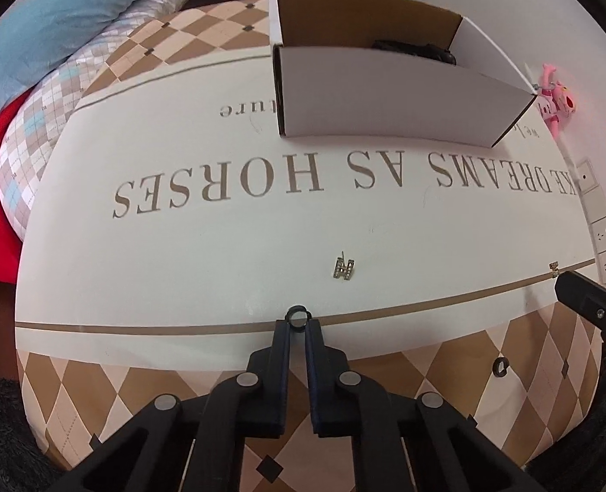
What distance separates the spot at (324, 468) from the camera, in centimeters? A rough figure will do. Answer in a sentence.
Along the camera's viewing axis, the spot at (324, 468) is 11 cm out.
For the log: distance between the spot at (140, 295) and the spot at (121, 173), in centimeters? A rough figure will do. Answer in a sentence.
The distance of the spot at (140, 295) from the spot at (121, 173) is about 10 cm.
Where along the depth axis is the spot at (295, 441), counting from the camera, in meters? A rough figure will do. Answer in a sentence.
The depth of the spot at (295, 441) is 0.11 m.
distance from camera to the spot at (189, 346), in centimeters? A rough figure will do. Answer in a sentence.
The spot at (189, 346) appears at a camera distance of 13 cm.
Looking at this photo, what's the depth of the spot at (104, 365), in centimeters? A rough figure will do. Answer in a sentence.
The spot at (104, 365) lies at roughly 12 cm from the camera.
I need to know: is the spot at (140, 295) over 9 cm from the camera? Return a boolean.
True
